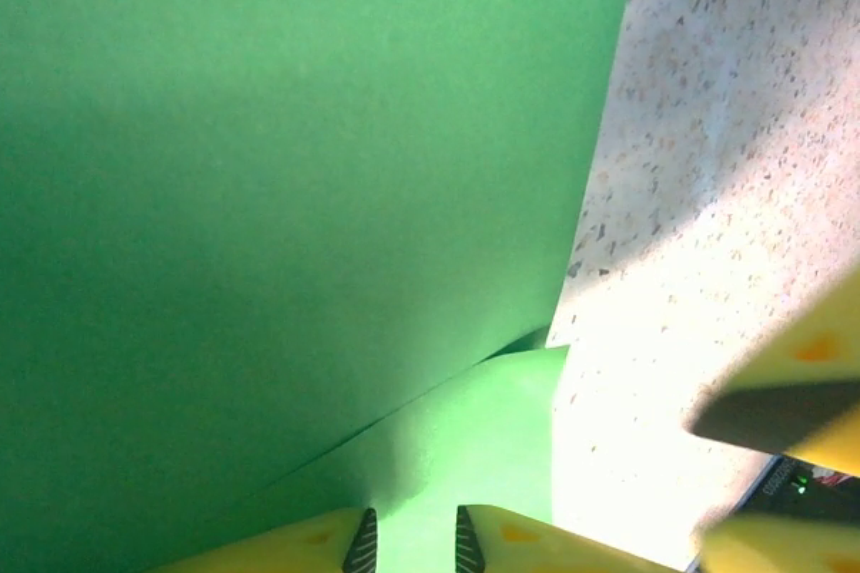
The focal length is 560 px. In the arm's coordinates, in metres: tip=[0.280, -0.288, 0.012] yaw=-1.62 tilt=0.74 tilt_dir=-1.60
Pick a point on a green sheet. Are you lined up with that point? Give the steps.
Green sheet: at (253, 213)
Going straight down, the gripper lands at: (392, 514)
Gap right in the image ≈ -0.019 m
Gap up in the image ≈ 0.056 m
Image right, in the arm's axes = (cos(yaw), sin(yaw)) = (cos(-1.62), sin(-1.62)) = (-0.049, -0.999)
Image up, in the arm's axes = (-sin(yaw), cos(yaw)) = (0.999, -0.049)
Move = gap right × image right + gap up × image up = -0.019 × (-0.049, -0.999) + 0.056 × (0.999, -0.049) = (0.057, 0.016) m
Target = tip + move = (0.280, -0.288) + (0.057, 0.016) = (0.337, -0.272) m
Distance to move = √(0.057² + 0.016²) = 0.059 m
Lined up (within 0.02 m)? 0.059 ≥ 0.02, so no
